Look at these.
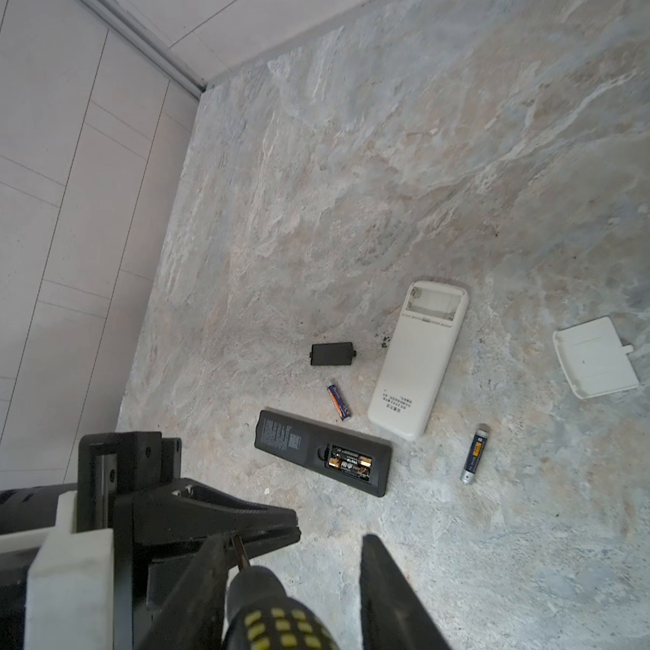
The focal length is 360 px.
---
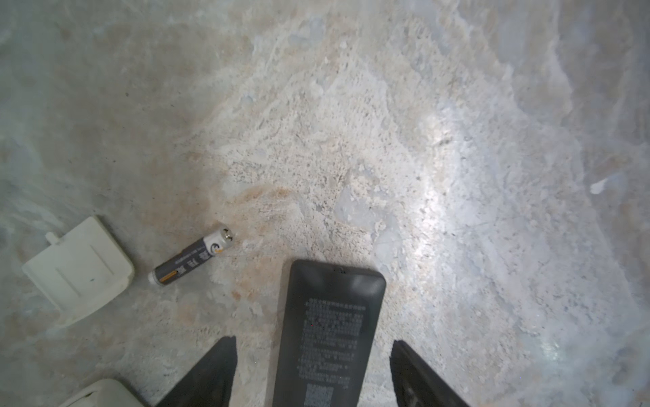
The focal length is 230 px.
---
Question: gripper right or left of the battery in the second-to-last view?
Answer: Left

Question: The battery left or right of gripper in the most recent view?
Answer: Left

